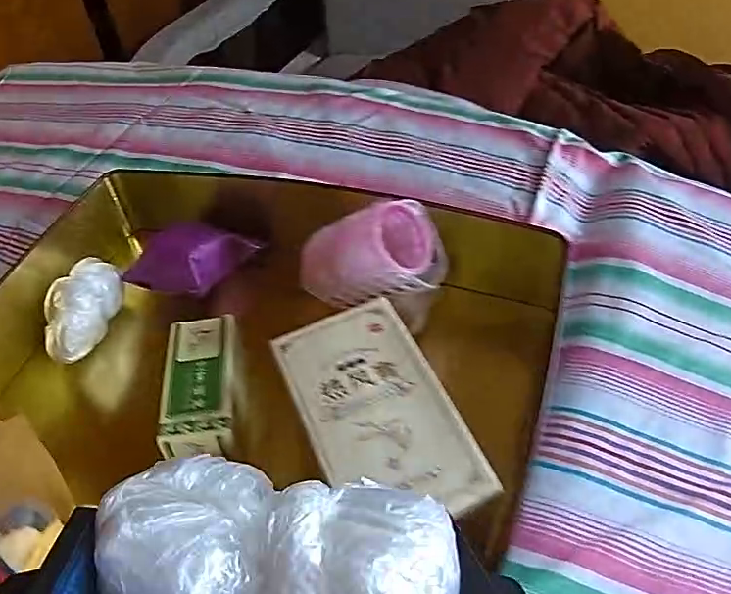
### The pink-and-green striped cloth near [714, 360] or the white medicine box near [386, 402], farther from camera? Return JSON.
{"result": "pink-and-green striped cloth"}

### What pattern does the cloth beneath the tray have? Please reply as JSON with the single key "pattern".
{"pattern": "striped"}

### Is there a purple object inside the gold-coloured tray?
Yes, there is.

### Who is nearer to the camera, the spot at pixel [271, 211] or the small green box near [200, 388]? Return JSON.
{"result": "small green box near [200, 388]"}

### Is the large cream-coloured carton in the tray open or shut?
The large cream-coloured carton is shut.

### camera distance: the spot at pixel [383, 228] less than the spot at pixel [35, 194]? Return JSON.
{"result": true}

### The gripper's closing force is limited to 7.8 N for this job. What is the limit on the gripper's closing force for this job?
The gripper's closing force is limited to 7.8 N.

